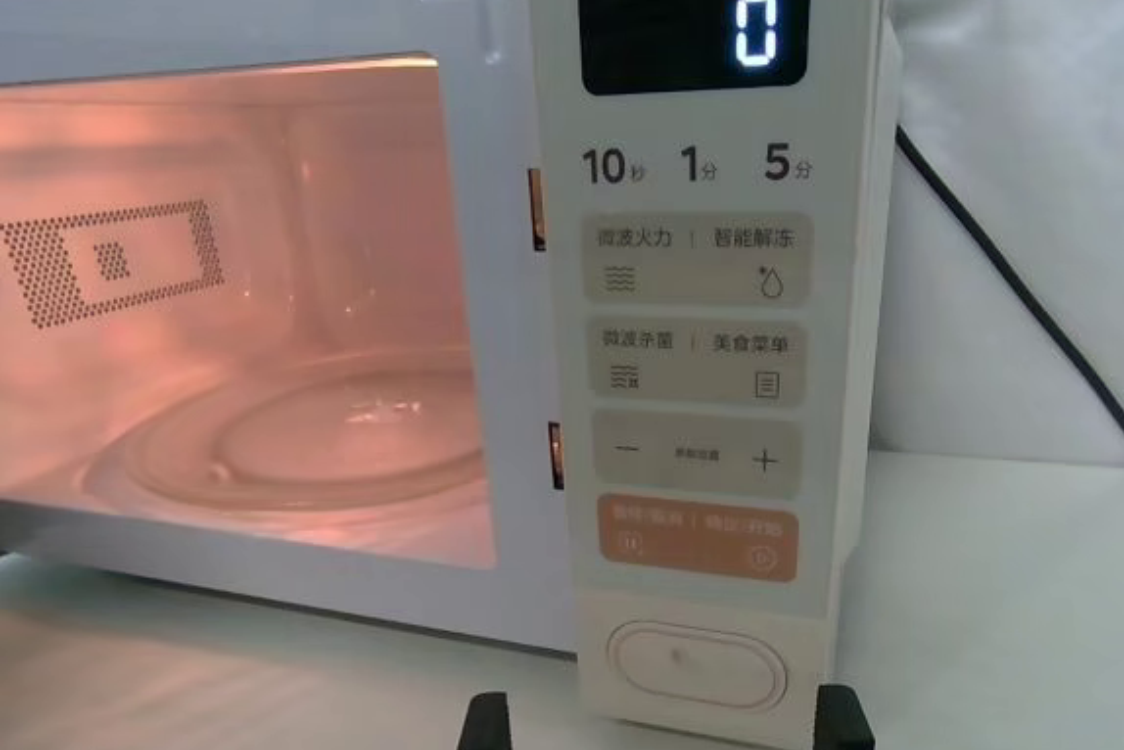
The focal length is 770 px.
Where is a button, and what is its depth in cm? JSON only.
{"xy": [702, 666], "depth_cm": 24.7}
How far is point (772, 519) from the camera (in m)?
0.218
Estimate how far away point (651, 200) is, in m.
0.194
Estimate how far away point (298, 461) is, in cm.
39.6
